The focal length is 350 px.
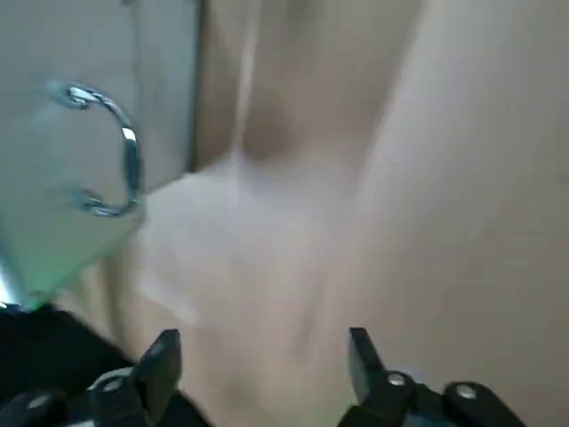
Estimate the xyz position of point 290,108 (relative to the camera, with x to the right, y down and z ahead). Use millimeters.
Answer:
(5, -118, 378)

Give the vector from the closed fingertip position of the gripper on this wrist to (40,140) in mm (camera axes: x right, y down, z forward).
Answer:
(-181, -112, 108)

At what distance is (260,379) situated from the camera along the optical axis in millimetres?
640

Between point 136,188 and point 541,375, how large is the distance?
46.7cm

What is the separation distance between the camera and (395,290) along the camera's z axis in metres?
0.416

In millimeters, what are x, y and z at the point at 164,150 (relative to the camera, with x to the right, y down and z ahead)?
(-150, -80, 427)

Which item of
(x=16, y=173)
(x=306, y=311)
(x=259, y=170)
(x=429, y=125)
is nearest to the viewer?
(x=16, y=173)

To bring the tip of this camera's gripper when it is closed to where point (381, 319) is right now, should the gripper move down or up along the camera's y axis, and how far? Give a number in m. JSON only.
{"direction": "down", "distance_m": 0.081}

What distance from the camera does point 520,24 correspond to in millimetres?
260

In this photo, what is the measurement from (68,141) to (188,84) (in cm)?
17.6

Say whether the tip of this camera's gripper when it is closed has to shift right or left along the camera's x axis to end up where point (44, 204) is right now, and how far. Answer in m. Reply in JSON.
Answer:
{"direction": "left", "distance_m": 0.191}

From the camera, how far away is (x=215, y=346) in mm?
665

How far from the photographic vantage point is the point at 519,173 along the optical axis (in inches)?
11.87

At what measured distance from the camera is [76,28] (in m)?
0.269

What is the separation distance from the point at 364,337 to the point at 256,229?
0.359 meters

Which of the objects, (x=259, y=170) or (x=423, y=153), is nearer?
(x=423, y=153)

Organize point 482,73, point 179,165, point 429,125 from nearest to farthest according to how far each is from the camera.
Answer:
point 482,73 → point 429,125 → point 179,165

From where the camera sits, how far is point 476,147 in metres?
0.309

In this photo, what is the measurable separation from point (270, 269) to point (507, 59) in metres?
0.366

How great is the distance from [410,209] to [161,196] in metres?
0.379

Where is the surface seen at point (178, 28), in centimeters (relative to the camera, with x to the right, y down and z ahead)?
(-11.6, -20.1, 36.8)

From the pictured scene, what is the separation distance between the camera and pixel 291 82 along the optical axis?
36.5 centimetres

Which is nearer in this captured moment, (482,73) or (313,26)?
(482,73)

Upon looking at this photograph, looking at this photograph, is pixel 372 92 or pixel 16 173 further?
pixel 372 92

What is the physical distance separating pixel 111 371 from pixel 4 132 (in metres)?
0.818

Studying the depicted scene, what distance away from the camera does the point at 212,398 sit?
766mm

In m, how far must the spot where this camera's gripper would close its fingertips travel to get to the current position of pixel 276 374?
0.508
